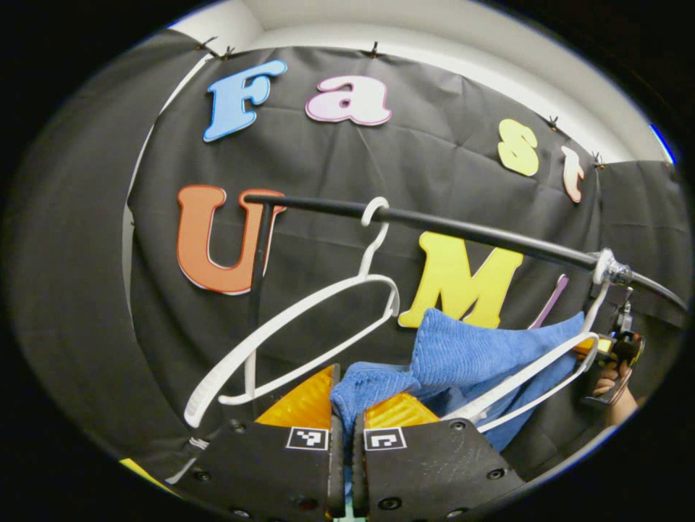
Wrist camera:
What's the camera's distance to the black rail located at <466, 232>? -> 6.5 inches
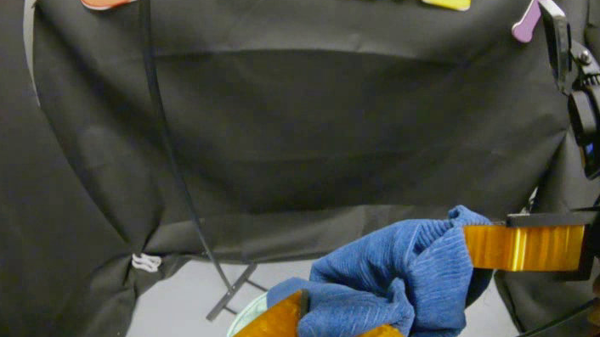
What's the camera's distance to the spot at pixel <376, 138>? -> 26.0 inches
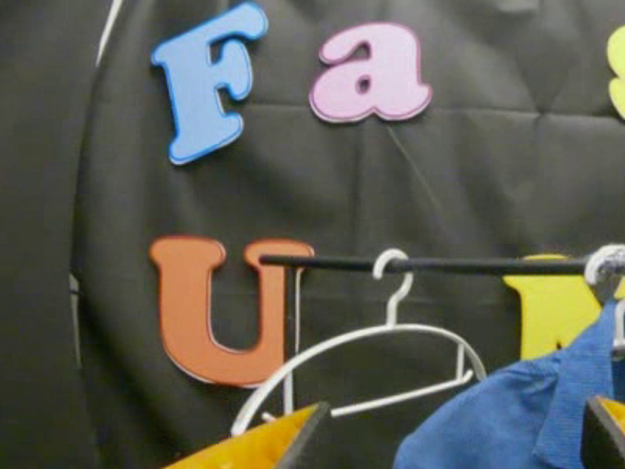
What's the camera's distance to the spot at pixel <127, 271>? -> 33.4 inches
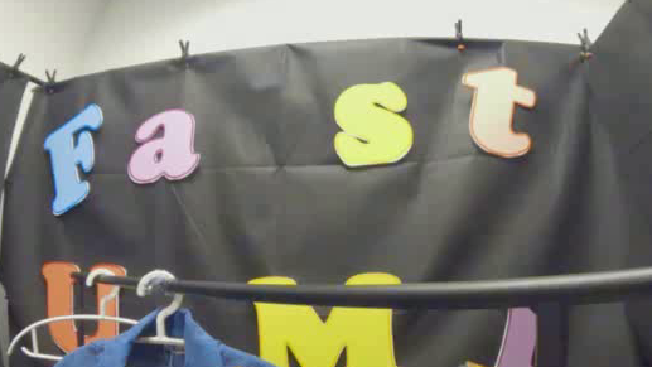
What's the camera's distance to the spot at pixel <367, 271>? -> 33.7 inches
